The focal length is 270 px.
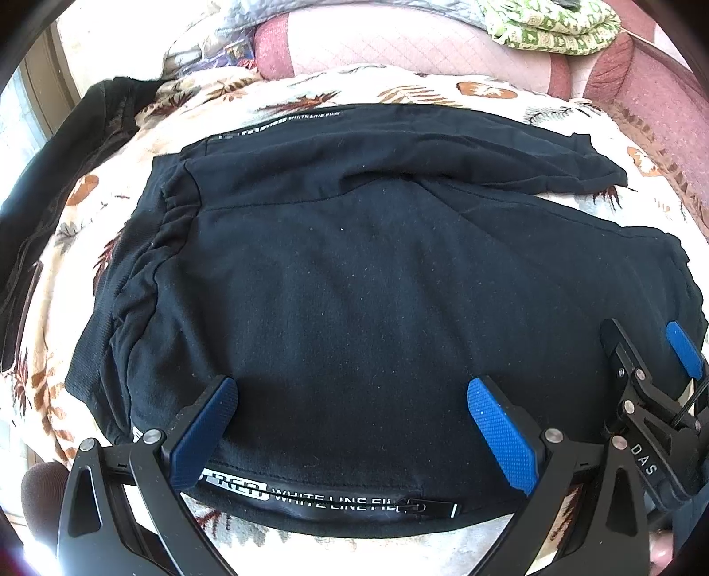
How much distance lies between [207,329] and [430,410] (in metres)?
0.11

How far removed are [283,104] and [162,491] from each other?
41.1 centimetres

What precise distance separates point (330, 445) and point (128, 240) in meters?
0.18

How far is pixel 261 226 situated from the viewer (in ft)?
0.52

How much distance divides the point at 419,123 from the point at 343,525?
1.053ft

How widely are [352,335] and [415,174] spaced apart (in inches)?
4.58

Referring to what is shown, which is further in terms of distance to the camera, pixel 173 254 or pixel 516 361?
pixel 173 254

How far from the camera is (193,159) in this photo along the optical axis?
0.17 meters

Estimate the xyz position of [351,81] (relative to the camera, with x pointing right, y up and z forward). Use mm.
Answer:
(-3, 351, 342)

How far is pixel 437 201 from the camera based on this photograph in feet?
0.51

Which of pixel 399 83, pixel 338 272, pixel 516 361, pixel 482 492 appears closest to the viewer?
pixel 482 492

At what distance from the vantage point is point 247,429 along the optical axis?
9.6cm

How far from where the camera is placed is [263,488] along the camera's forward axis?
0.09 m

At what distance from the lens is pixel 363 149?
0.16 m

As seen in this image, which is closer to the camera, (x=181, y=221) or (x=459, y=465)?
(x=459, y=465)

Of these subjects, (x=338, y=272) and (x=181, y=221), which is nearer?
(x=338, y=272)

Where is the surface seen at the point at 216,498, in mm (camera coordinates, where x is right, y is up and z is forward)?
(-59, -88, 83)

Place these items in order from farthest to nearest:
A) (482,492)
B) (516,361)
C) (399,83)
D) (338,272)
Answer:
(399,83)
(338,272)
(516,361)
(482,492)

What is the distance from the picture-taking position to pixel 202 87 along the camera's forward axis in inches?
15.30

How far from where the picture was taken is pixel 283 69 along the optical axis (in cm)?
43.6

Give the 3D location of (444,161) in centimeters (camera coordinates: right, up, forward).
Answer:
(6.1, 9.0, 15.8)

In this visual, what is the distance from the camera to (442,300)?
0.12m

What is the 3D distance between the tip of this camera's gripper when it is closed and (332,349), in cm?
2.3

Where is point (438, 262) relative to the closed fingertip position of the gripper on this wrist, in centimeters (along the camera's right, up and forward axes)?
(4.4, 5.2, 0.5)

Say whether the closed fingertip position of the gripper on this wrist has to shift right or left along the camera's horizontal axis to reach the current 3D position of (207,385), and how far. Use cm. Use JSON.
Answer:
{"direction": "left", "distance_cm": 6.2}

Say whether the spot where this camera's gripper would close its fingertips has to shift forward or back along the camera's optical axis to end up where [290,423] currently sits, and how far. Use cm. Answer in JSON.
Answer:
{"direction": "back", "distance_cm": 3.3}

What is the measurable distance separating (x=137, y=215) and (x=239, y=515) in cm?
20.2
